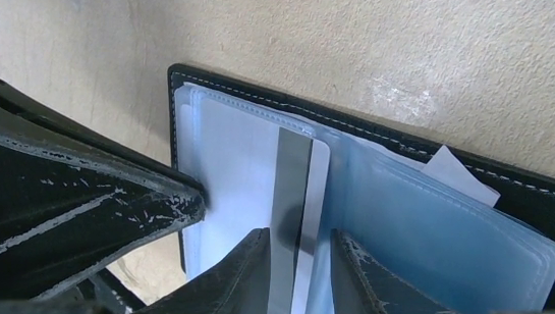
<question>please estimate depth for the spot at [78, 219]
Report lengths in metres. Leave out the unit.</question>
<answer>0.15</answer>
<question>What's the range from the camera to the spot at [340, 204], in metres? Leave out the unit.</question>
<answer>0.14</answer>
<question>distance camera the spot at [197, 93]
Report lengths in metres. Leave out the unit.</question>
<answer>0.16</answer>
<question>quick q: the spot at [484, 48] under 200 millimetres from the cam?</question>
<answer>Yes.</answer>
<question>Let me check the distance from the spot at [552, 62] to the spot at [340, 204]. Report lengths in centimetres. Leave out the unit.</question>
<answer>7</answer>
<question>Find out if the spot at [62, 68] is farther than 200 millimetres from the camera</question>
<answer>Yes.</answer>
